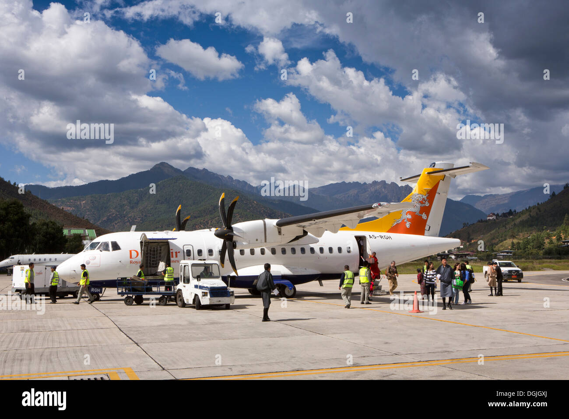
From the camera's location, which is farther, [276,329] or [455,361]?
[276,329]

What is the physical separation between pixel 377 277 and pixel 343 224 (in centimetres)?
404

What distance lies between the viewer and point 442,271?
1766cm

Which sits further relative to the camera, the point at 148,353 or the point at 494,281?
the point at 494,281

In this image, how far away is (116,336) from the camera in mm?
11594

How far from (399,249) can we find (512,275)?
711 inches

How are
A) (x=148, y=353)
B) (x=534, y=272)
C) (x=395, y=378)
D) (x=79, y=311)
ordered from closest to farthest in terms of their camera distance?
(x=395, y=378) < (x=148, y=353) < (x=79, y=311) < (x=534, y=272)

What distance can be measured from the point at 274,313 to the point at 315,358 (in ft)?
25.8

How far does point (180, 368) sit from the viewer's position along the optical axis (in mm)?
8109

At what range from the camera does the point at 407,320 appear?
14758 mm

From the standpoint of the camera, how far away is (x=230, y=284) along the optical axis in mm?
22297

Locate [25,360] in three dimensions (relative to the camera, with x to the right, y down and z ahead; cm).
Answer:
(-510, 297, 876)

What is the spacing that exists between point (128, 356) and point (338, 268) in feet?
55.7

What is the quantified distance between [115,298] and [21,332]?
38.9 feet

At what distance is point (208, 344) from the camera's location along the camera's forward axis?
34.4 feet

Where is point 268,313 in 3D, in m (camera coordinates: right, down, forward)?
(-0.60, 3.77, 16.22)

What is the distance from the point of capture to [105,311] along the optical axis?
681 inches

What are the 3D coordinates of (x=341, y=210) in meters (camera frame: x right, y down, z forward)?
(2.64, 0.03, 20.72)

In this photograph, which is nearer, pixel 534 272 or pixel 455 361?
pixel 455 361

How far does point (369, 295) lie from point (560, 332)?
10002 millimetres

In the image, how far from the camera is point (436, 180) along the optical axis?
26.5 metres

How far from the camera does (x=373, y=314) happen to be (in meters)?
16.5

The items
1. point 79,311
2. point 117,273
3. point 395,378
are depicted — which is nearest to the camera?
point 395,378
